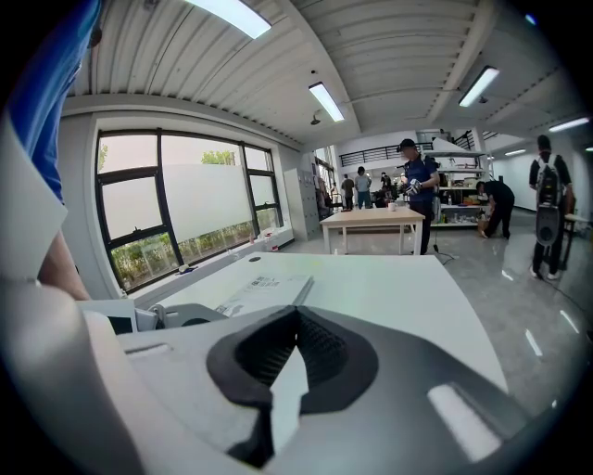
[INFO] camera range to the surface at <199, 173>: 1.98 m
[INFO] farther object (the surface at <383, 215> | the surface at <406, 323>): The surface at <383, 215>
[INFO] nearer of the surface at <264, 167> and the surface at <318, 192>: The surface at <264, 167>
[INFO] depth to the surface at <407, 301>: 0.23 m
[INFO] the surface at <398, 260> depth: 0.40 m
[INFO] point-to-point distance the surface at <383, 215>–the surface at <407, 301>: 1.27 m
